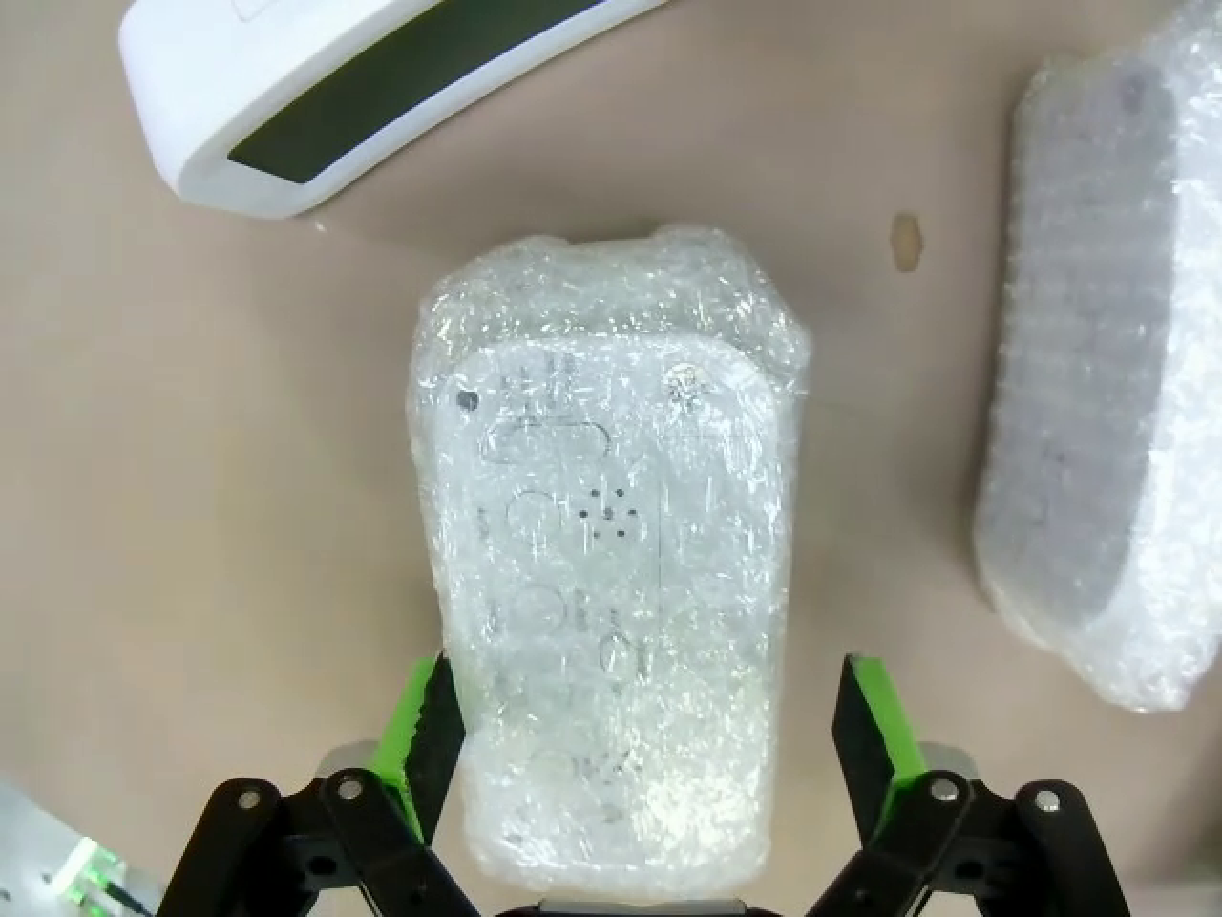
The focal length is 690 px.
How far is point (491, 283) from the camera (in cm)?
13.5
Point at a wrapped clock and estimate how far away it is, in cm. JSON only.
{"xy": [608, 575], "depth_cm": 14.0}
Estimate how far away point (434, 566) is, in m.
0.143
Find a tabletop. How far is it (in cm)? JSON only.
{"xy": [193, 480], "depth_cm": 19.3}
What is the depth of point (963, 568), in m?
0.194
